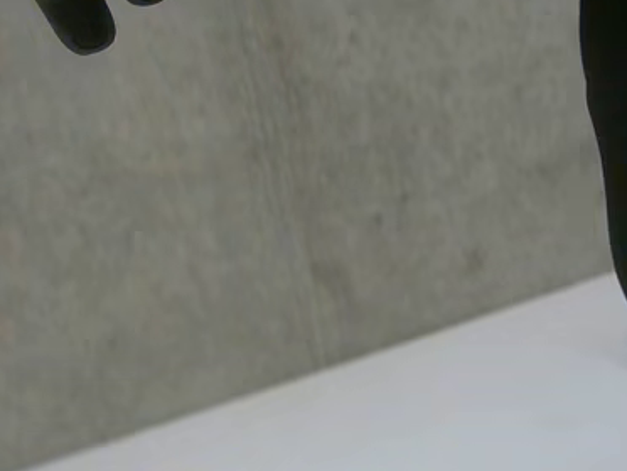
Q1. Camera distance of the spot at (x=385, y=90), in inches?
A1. 28.7 inches

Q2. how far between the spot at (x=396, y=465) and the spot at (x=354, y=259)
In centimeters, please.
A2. 26.5 centimeters

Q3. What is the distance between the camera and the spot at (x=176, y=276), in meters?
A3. 0.694 meters

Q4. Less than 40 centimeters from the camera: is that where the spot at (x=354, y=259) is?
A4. nope

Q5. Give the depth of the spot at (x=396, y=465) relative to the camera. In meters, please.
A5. 0.537 meters

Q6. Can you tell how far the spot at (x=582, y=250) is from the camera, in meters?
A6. 0.838 meters

